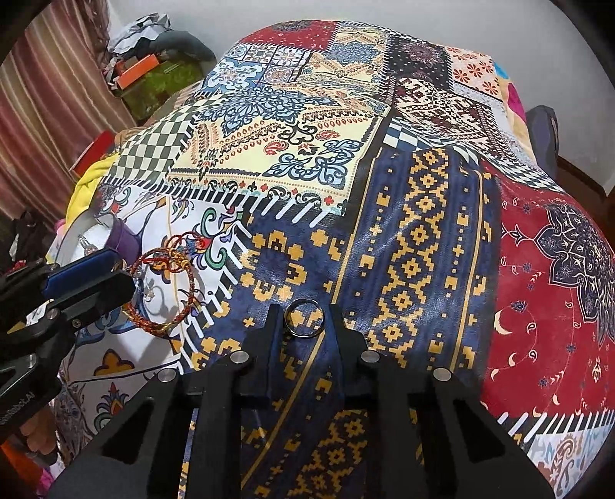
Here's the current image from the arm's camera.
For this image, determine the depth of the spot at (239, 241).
It's about 14.3 centimeters away.
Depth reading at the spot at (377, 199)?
Roughly 12.1 centimeters from the viewpoint.
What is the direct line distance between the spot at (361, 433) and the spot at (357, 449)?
I get 0.9 centimeters.
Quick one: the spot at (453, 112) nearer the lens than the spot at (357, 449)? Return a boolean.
false
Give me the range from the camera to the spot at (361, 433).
It's roughly 8.7 centimeters from the lens.
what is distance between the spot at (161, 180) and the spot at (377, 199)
Around 19.2 centimeters, point to point.
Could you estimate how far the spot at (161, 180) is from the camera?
It's about 19.1 centimeters away.
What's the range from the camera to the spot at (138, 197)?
Estimated at 19.1 centimeters.
